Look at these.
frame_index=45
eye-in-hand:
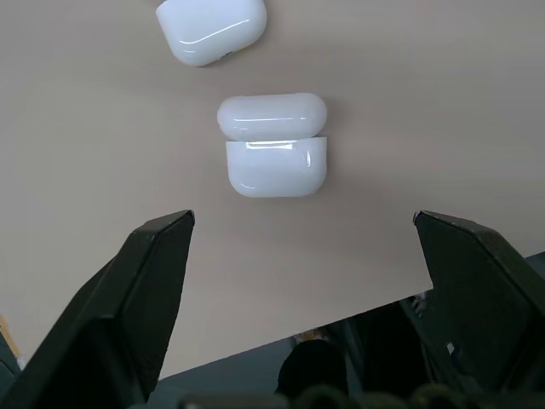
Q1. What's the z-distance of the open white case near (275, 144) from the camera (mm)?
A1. ~148 millimetres

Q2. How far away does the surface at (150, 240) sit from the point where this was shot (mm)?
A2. ~72 millimetres

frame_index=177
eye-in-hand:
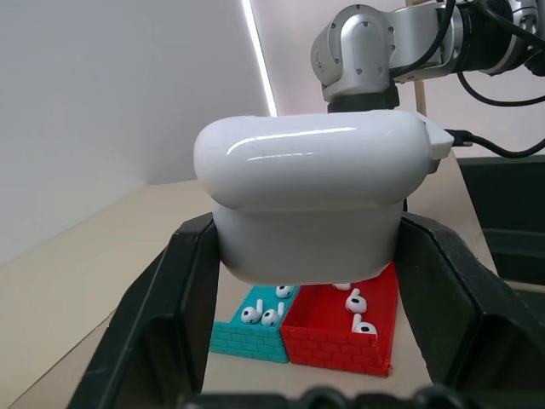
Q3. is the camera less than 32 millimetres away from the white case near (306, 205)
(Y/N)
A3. N

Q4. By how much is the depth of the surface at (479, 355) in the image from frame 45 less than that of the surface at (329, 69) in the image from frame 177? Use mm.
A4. 204 millimetres

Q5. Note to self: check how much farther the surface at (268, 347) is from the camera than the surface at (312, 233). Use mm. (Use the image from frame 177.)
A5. ~159 millimetres

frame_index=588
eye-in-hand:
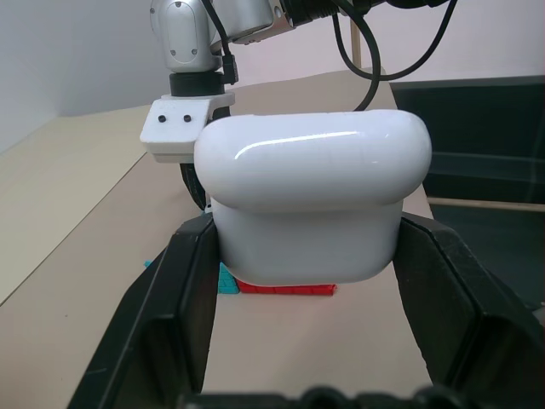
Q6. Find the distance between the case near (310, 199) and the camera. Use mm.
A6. ~74 millimetres

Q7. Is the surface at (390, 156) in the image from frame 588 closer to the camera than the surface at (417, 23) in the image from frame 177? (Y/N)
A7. Y

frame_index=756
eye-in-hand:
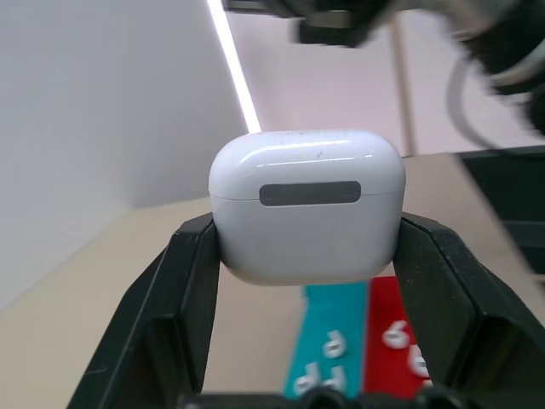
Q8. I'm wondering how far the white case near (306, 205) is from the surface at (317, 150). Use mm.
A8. ~14 millimetres

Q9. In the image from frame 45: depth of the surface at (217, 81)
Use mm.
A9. ~160 millimetres

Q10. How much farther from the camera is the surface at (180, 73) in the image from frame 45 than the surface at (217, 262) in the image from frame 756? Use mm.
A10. 66 millimetres

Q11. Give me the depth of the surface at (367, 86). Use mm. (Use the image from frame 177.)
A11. ~266 millimetres

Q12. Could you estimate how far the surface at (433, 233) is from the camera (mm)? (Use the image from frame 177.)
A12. ~77 millimetres

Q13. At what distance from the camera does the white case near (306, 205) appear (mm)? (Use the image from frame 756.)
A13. ~85 millimetres

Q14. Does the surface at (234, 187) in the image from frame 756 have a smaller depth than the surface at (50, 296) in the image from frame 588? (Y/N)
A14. Y

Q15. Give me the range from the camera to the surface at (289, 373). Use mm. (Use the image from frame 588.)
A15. ~192 millimetres

